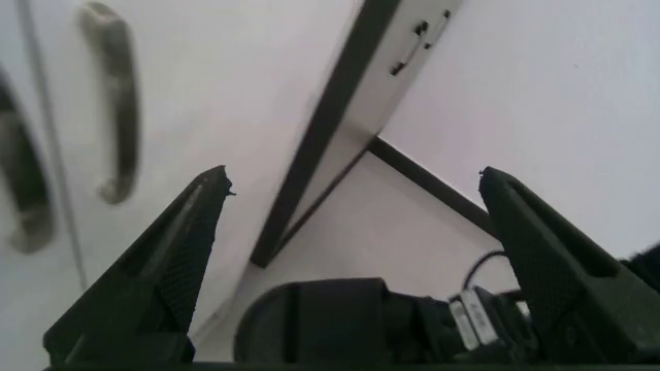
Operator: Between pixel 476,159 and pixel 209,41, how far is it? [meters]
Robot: 1.126 meters or so.
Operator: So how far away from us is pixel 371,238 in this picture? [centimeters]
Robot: Somewhere near 123.9 centimeters.
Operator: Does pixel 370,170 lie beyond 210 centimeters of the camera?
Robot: Nope.
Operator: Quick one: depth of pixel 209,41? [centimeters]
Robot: 24.0 centimeters.
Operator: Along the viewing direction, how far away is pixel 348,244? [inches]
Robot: Looks like 46.6 inches.
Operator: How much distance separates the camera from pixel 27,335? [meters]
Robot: It's roughly 0.190 meters from the lens.
